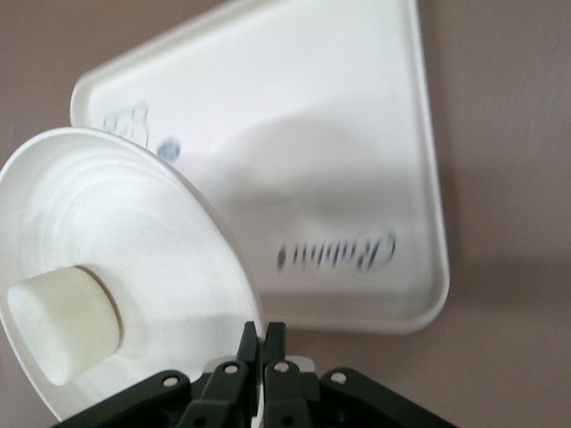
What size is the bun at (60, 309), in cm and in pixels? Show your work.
Real size: about 6.0 cm
Edges: (40, 274), (93, 365)
Apparent size = sqrt((93 - 40)^2 + (365 - 274)^2) = 105 px
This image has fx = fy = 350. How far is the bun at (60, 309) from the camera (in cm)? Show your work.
Depth = focal length * real size / apparent size = 350 * 6.0 / 105 = 20.0 cm
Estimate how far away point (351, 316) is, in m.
0.239
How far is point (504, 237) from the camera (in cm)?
18.9
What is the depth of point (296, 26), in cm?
22.2
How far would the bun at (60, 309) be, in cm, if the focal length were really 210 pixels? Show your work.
Depth = focal length * real size / apparent size = 210 * 6.0 / 105 = 12.0 cm
